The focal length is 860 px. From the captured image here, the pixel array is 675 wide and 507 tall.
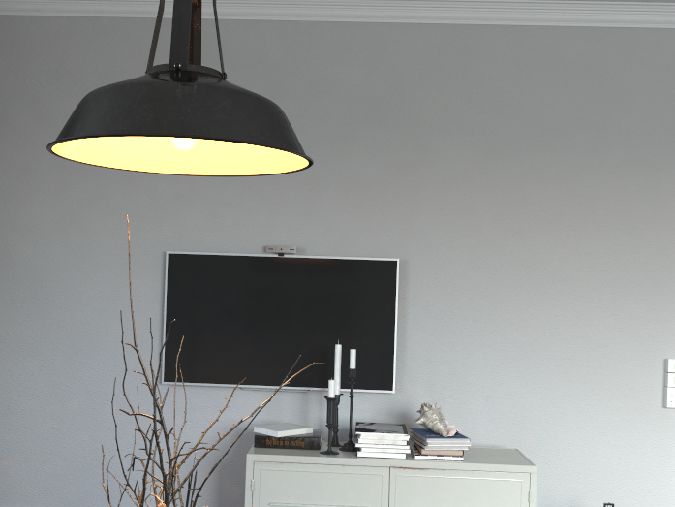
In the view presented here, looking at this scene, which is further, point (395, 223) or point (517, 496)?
point (395, 223)

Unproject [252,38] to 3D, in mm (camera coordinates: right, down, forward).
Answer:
(-394, -989, 3985)

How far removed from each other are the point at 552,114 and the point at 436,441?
5.20ft

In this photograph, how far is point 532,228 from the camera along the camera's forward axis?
393 centimetres

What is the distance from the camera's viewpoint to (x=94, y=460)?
3.91 m

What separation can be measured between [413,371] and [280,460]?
83 centimetres

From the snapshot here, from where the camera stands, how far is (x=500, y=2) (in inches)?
154

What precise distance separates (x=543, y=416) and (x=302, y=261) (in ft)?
4.26

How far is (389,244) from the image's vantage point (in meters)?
3.94

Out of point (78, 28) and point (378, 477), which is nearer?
point (378, 477)

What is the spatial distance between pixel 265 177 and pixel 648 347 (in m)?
1.90

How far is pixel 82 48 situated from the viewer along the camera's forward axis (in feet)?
13.1

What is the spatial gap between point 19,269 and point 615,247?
2.74 m

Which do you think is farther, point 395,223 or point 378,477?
point 395,223

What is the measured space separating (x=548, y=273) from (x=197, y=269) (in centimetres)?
160

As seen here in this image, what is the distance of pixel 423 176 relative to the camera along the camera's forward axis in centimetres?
395

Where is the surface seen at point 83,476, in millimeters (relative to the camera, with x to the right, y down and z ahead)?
(-1176, 1032, 3910)

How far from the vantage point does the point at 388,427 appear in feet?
11.7

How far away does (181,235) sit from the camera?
3.95m

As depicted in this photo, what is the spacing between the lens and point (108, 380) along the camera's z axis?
3.93 meters

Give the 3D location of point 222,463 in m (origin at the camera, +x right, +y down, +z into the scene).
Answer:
(-0.53, 0.97, 3.90)
